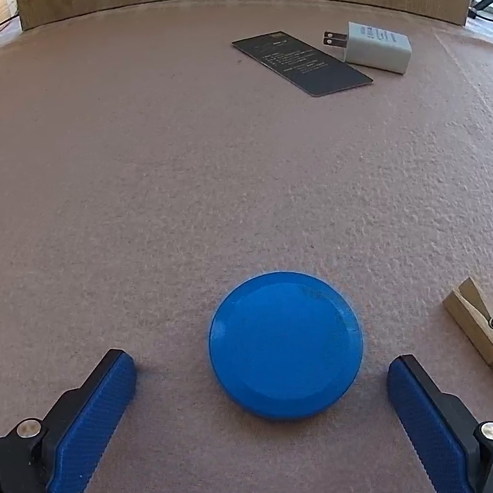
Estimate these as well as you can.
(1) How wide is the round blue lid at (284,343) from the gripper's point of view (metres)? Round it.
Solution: 0.05
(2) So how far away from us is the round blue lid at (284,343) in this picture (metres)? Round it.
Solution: 0.11
